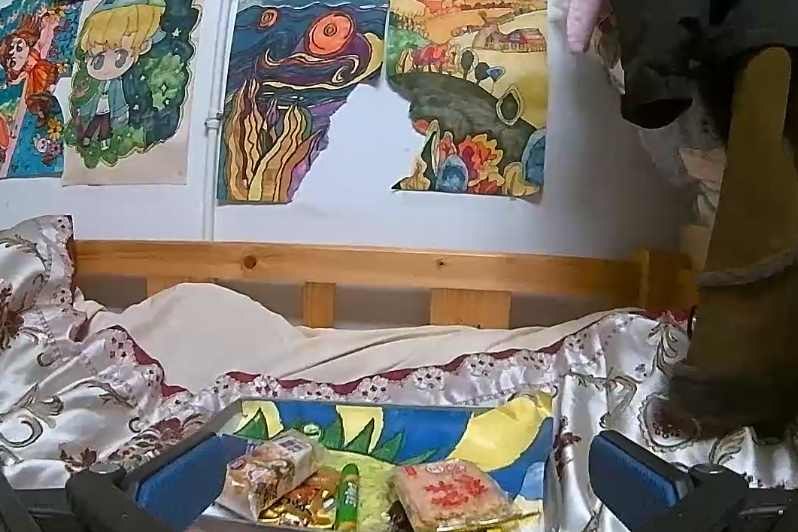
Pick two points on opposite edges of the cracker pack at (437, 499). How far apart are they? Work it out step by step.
Actual size ≈ 8.0 cm
Edge pixels: (400, 505), (503, 490)
Apparent size = √((503 − 400)² + (505 − 490)²) = 104 px
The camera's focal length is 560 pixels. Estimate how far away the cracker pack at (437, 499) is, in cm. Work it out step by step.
Distance = focal length × actual size ÷ apparent size = 560 × 8.0 ÷ 104 = 43.1 cm
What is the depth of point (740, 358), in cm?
42.7
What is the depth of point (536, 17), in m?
0.82
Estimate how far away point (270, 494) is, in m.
0.41
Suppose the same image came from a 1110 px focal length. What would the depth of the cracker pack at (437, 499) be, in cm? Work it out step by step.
Distance = focal length × actual size ÷ apparent size = 1110 × 8.0 ÷ 104 = 85.4 cm
